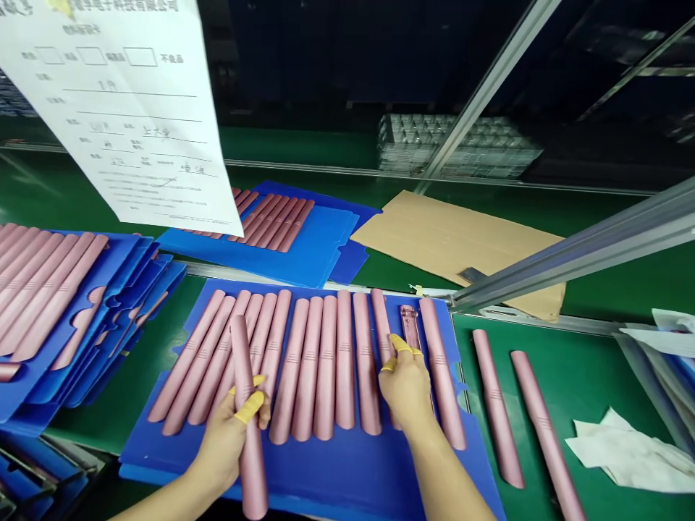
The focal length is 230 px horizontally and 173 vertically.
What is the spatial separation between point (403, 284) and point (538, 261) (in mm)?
259

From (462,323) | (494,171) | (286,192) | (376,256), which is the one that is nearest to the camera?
(462,323)

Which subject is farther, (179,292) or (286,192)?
(286,192)

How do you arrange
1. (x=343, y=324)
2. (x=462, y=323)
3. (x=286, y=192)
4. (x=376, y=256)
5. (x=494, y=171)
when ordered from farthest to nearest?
(x=494, y=171)
(x=286, y=192)
(x=376, y=256)
(x=462, y=323)
(x=343, y=324)

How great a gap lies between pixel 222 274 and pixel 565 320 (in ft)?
2.53

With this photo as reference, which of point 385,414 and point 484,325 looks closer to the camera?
point 385,414

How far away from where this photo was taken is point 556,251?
14.11 inches

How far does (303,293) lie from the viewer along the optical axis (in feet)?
1.51

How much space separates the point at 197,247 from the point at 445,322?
622mm

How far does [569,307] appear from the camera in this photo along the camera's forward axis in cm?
63.4

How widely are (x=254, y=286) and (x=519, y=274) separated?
0.45m

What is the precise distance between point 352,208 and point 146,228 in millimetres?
626

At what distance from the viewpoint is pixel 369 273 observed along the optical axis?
59.8cm

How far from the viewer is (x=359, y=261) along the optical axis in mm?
616

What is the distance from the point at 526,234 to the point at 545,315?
31.7cm

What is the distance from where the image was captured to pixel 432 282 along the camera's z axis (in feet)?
2.01

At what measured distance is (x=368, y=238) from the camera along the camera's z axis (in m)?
0.67

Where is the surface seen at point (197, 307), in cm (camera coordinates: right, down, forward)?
(-29.7, 12.8, 40.8)

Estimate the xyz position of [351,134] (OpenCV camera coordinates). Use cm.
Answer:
(1.3, -78.9, 109.0)

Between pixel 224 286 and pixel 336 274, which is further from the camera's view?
pixel 336 274

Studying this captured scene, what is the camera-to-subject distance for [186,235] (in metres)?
0.57

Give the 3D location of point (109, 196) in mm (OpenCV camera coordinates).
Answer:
(-234, -85, 178)

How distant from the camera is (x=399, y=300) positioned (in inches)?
19.34
